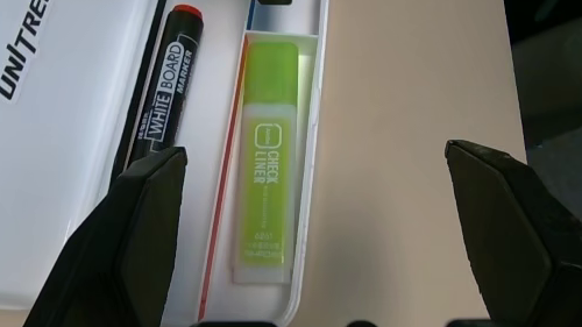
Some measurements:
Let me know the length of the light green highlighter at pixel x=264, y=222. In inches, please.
4.4 in.
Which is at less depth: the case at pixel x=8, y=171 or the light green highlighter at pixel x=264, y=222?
The case.
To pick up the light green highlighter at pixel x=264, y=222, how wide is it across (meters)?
0.023 m.
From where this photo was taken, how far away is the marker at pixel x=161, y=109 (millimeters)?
203 mm.
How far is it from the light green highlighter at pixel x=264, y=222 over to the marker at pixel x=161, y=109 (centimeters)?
6.8 cm.
